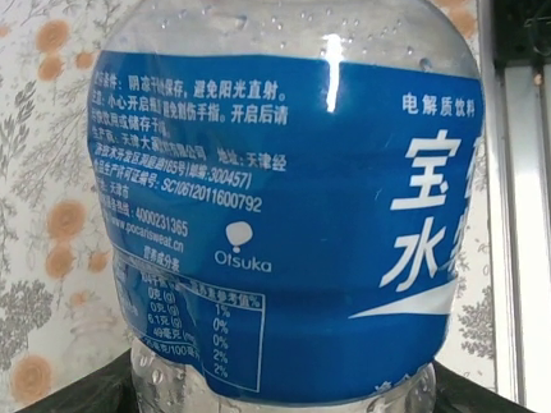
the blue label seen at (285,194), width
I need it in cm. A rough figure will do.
6 cm or so.

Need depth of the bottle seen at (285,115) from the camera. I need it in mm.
It's 62 mm away.

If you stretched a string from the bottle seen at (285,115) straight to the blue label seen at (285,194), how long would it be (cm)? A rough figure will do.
About 1 cm, straight-line.

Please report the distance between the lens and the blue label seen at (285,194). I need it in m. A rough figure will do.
0.06 m or so.

